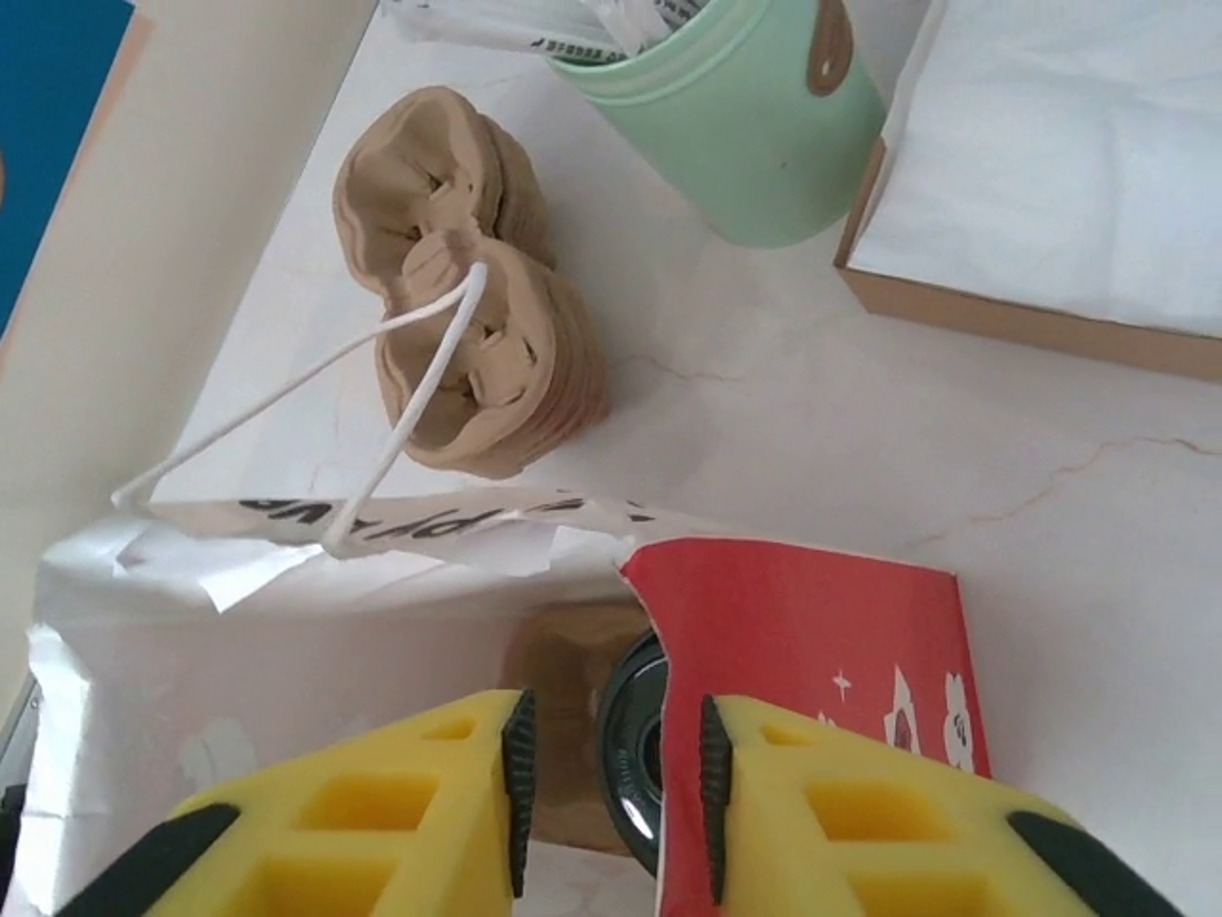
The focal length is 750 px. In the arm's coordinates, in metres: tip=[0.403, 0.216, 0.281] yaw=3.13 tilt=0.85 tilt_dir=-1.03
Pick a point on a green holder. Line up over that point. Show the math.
Green holder: at (736, 115)
Where the gripper would land: (935, 661)
Gap right in the image ≈ -0.041 m
Gap up in the image ≈ 0.210 m
Image right, in the arm's axes = (cos(yaw), sin(yaw)) = (cos(3.13), sin(3.13)) = (-1.000, 0.012)
Image up, in the arm's axes = (-sin(yaw), cos(yaw)) = (-0.012, -1.000)
Move = gap right * image right + gap up * image up = -0.041 * (-1.000, 0.012) + 0.210 * (-0.012, -1.000) = (0.038, -0.210) m
Goal = tip + move = (0.403, 0.216) + (0.038, -0.210) = (0.441, 0.006) m
Length of the move = sqrt(0.038^2 + (-0.210)^2) = 0.213 m
Lined up already (within 0.02 m)? 0.213 >= 0.02, so no
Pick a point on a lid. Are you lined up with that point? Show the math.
Lid: at (634, 767)
Where the gripper would land: (935, 661)
Gap right in the image ≈ -0.076 m
Gap up in the image ≈ -0.031 m
Image right, in the arm's axes = (cos(yaw), sin(yaw)) = (cos(3.13), sin(3.13)) = (-1.000, 0.012)
Image up, in the arm's axes = (-sin(yaw), cos(yaw)) = (-0.012, -1.000)
Move = gap right * image right + gap up * image up = -0.076 * (-1.000, 0.012) + (-0.031) * (-0.012, -1.000) = (0.076, 0.030) m
Goal = tip + move = (0.403, 0.216) + (0.076, 0.030) = (0.479, 0.246) m
Length of the move = sqrt(0.076^2 + 0.030^2) = 0.082 m
Lined up (within 0.02 m)? 0.082 >= 0.02, so no
